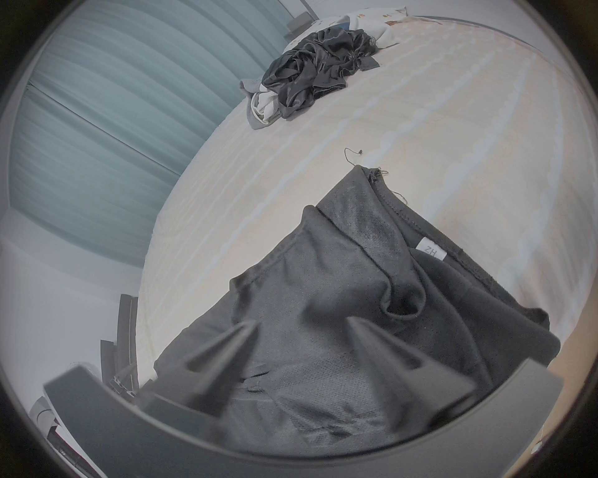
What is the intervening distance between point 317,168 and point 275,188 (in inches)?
2.64

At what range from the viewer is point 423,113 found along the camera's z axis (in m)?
0.126

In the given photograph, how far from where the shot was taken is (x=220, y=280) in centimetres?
22.4

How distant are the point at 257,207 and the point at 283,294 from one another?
13.6cm

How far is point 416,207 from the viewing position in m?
0.112

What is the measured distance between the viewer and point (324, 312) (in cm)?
11.6

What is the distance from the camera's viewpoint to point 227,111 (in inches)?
42.56

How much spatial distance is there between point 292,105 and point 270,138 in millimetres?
81

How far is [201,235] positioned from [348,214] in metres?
0.308

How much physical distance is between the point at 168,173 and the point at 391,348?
6.156ft

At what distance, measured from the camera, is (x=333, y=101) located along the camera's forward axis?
8.83 inches

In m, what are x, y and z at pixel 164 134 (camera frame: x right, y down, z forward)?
(-1.161, -0.905, 0.975)

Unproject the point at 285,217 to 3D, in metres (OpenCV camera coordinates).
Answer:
(-0.016, -0.027, 0.190)

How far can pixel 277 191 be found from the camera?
0.704 feet

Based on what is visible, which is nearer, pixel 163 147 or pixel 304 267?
pixel 304 267

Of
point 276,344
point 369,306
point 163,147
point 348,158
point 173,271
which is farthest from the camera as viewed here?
point 163,147

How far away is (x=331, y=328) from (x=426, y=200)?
0.409 feet

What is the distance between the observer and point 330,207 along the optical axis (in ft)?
0.496

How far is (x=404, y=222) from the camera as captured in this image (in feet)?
0.368

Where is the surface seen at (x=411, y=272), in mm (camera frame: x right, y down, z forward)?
(73, 21, 91)

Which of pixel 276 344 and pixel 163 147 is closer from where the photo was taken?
pixel 276 344

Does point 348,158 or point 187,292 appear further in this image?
point 187,292

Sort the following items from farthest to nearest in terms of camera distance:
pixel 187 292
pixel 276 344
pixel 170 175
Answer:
pixel 170 175
pixel 187 292
pixel 276 344
